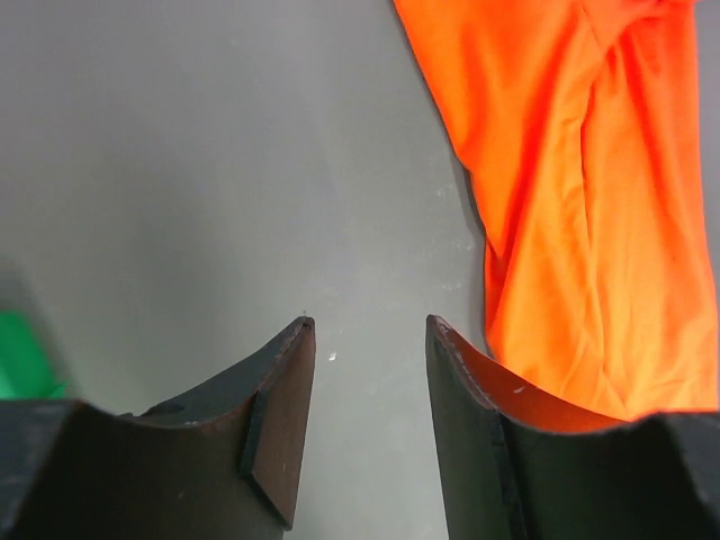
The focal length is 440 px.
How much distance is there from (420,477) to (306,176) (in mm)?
235

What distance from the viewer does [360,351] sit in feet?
0.983

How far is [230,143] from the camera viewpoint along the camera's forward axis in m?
0.257

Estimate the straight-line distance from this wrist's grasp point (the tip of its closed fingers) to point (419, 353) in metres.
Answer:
0.168

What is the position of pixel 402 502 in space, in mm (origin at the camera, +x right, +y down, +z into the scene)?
(27, 175, 330)

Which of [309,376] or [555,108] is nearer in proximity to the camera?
[309,376]

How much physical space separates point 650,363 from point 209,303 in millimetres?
336

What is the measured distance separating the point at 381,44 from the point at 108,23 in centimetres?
15.1

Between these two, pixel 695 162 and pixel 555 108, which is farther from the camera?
pixel 695 162

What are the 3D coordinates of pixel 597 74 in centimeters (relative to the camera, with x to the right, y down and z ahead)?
(15.0, -12.7, 28.1)

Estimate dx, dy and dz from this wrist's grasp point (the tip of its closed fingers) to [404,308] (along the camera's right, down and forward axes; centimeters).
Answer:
(2.5, 0.7, 15.1)

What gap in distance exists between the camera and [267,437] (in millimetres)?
85

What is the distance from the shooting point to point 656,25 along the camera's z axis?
28.7 cm

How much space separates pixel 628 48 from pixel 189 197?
0.296 m

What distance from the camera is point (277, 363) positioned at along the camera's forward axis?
3.97 inches

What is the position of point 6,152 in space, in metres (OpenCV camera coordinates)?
(-0.194, -0.064, 0.234)

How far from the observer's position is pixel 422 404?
0.317m

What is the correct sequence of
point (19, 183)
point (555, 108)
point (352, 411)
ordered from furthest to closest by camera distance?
point (352, 411), point (555, 108), point (19, 183)

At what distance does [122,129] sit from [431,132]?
0.598 feet

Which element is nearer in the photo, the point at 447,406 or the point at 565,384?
the point at 447,406

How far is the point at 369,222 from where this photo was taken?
0.929 feet

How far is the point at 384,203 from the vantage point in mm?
283

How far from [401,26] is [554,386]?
0.861 feet

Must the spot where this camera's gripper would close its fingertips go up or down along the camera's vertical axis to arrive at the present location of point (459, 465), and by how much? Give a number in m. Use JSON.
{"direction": "down", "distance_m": 0.022}

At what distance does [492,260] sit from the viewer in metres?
0.301

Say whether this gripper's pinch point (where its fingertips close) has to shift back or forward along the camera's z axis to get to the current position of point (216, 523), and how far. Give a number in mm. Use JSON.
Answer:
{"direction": "back", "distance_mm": 83}

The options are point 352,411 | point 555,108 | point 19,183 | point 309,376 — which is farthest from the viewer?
point 352,411
